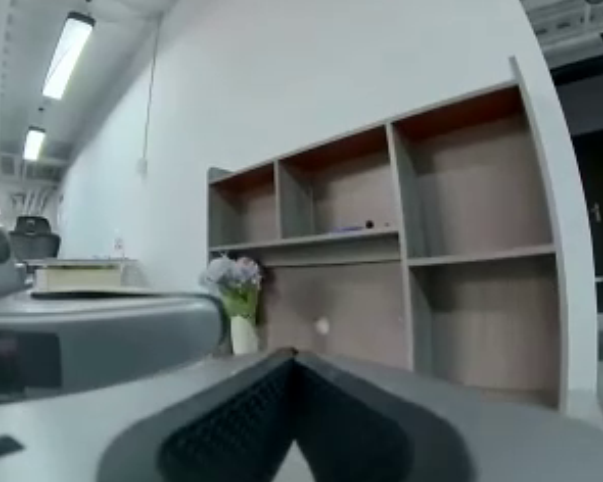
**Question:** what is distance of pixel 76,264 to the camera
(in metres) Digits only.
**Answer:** 1.167

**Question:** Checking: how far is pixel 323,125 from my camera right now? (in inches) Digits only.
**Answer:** 33.1

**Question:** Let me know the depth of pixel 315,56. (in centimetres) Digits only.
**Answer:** 86.6

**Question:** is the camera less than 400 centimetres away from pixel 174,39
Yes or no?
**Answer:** Yes

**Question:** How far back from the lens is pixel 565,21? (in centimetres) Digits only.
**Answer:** 178.2

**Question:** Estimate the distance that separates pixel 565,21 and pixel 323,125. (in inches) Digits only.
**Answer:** 112.8

